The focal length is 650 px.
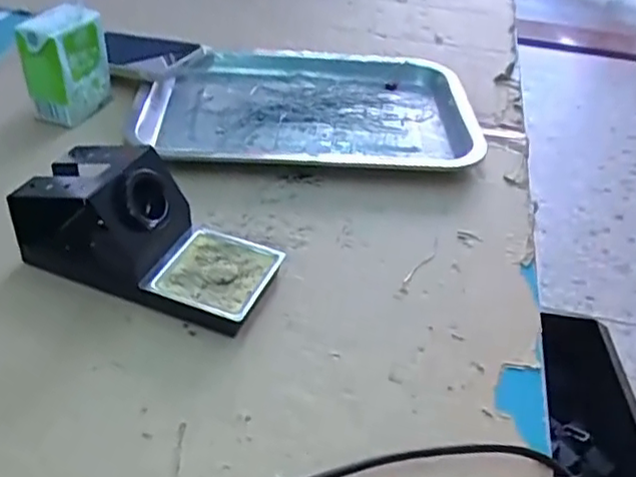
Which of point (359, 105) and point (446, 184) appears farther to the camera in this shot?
point (359, 105)

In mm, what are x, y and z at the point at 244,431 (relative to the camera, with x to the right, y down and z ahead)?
(-40, 105, 353)

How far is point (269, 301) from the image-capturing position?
0.430 meters

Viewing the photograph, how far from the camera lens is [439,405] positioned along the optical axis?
0.371 m

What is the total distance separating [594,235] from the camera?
1705mm

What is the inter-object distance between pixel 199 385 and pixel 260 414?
40 mm

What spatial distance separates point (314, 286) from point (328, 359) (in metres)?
0.064

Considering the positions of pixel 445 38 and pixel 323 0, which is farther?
pixel 323 0

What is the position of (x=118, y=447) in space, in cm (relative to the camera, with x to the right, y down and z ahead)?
(-10.5, 11.0, 34.2)

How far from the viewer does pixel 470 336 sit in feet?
1.360

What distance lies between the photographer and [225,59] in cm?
66.0

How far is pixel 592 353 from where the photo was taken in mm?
1237

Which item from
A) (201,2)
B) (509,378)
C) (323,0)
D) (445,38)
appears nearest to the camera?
(509,378)

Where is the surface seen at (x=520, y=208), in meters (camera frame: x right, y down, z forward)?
(0.162, -0.024, 0.523)

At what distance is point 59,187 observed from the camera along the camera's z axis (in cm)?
40.2

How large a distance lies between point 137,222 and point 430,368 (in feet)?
0.654

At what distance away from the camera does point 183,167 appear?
0.528 metres

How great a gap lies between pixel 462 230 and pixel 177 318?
0.222m

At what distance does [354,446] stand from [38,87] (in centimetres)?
41.3

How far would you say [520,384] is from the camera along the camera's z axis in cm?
39.1

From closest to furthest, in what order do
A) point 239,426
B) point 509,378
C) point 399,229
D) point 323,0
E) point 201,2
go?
1. point 239,426
2. point 509,378
3. point 399,229
4. point 323,0
5. point 201,2

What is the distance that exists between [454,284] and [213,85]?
33.0cm

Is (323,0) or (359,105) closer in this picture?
(359,105)
